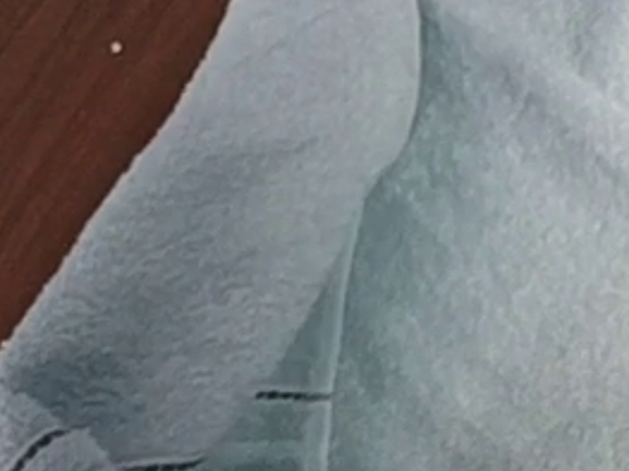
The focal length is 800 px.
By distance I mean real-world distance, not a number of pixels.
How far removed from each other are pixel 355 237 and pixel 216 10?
10.3cm

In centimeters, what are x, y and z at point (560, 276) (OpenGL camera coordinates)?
(6.1, -1.0, -19.3)

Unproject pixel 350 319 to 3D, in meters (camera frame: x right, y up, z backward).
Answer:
(0.009, -0.022, -0.211)

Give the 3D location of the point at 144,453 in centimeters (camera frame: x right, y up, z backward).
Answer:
(-4.2, -5.3, -19.0)

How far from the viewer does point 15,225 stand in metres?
0.281

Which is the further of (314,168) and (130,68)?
(130,68)

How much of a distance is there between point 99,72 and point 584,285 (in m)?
0.186

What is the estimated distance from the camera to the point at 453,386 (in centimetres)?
19.8

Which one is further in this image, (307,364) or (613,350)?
(307,364)

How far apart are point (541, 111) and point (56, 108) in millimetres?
178

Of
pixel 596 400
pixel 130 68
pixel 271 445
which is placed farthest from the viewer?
pixel 130 68

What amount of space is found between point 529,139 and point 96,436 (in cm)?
13.1

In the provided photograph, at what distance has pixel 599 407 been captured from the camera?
181mm

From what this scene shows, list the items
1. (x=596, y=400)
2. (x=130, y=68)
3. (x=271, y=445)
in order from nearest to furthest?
(x=596, y=400) < (x=271, y=445) < (x=130, y=68)

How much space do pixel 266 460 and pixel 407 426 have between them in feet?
0.121

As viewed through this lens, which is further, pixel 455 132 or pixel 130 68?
pixel 130 68

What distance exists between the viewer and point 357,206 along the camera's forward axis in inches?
8.31

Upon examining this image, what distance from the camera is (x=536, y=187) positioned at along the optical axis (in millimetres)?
198

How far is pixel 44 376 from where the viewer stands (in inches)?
7.33

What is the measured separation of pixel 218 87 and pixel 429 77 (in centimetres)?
5.7

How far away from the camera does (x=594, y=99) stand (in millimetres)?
194

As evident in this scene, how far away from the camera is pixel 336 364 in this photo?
8.25 inches

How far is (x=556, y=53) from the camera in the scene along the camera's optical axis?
0.199 meters
